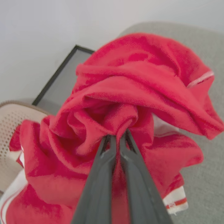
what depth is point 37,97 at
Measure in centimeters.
Roughly 61.0 centimeters from the viewpoint.
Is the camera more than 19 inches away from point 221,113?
no
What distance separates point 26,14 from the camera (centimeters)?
42.1 centimeters, roughly.
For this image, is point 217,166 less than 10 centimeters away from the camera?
no
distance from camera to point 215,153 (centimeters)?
The camera is 18.7 centimeters from point 215,153.
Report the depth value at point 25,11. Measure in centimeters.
Depth: 41.5 centimeters.
